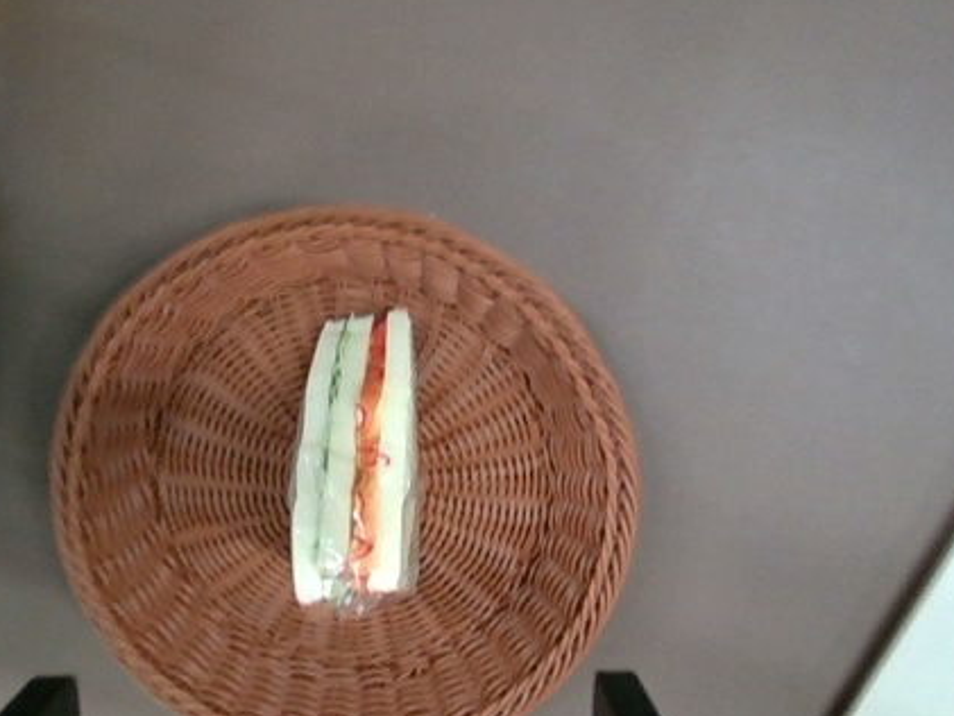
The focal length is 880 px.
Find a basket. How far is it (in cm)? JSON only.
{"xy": [173, 590], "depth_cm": 48.7}
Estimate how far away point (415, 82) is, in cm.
45.3
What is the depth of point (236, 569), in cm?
49.1
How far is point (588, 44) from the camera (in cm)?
44.8
